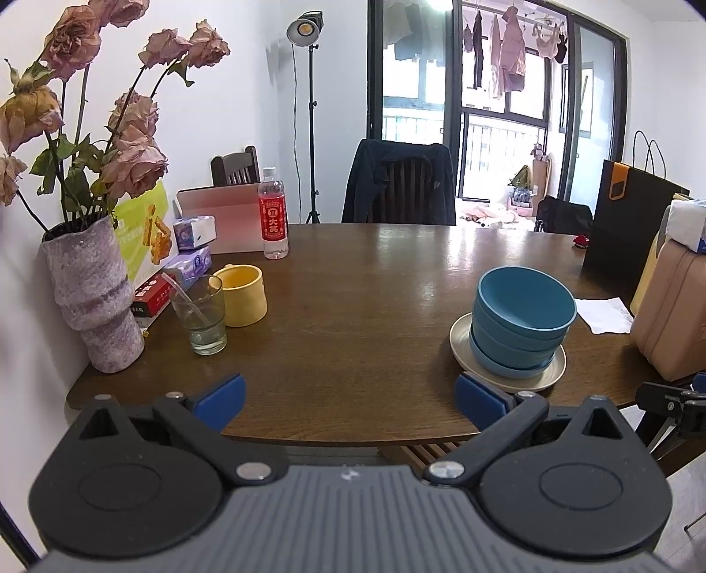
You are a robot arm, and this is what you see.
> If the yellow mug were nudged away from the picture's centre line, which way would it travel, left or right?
left
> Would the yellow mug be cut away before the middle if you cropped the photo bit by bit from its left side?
yes
